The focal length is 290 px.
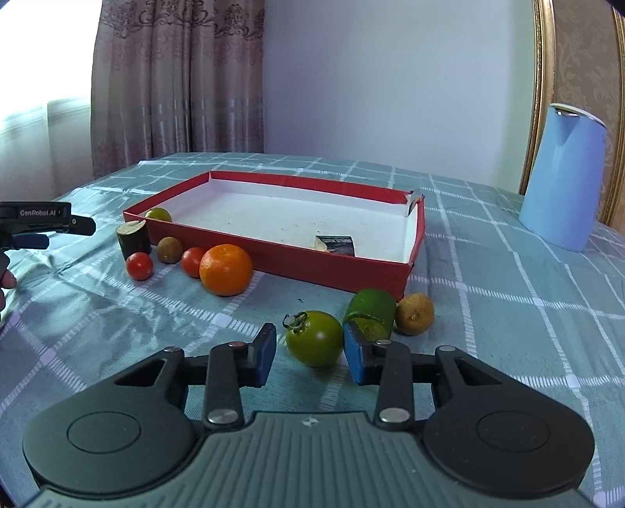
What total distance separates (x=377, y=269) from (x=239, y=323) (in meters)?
0.108

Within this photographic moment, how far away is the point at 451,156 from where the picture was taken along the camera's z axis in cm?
97.5

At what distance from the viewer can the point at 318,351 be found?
0.135 meters

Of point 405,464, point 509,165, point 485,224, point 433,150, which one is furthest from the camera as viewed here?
point 433,150

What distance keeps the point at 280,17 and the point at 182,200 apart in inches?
50.09

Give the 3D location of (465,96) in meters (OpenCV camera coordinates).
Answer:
(0.573, -0.609, 0.843)

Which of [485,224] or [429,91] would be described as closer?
[485,224]

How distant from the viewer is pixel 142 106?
833 millimetres

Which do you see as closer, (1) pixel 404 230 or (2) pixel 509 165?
(1) pixel 404 230

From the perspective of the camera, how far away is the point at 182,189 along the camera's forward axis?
1.263 ft

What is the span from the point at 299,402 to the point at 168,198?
12.99 inches

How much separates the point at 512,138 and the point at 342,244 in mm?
1007

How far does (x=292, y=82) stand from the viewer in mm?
1187

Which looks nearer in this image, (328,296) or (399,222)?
(328,296)

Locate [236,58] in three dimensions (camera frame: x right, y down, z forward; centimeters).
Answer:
(-34.6, -95.2, 110.5)

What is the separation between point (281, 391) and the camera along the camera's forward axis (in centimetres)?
15.0

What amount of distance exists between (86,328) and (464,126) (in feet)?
3.864

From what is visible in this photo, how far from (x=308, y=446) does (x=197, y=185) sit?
1.423 ft

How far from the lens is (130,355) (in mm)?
159

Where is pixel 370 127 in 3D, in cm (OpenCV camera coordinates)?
(25.2, -55.4, 110.3)

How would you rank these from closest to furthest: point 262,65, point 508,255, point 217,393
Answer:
point 217,393 < point 508,255 < point 262,65

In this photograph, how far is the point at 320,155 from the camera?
50.57 inches

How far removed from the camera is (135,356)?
0.519 feet
